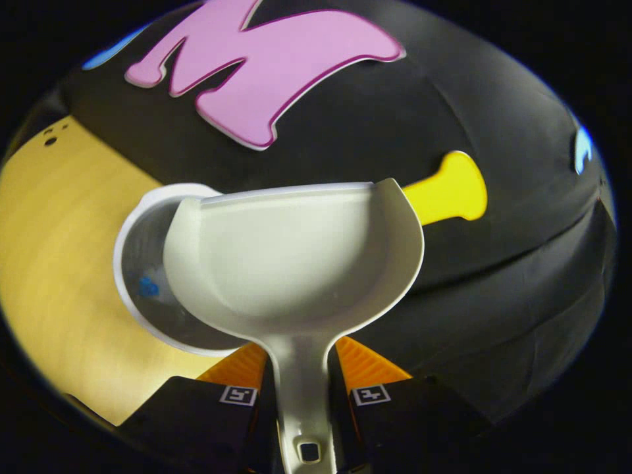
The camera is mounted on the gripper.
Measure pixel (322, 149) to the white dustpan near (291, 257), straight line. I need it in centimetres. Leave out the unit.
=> 17.5
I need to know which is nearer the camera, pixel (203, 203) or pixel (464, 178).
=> pixel (203, 203)
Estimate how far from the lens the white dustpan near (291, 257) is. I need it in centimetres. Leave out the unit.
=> 15.9
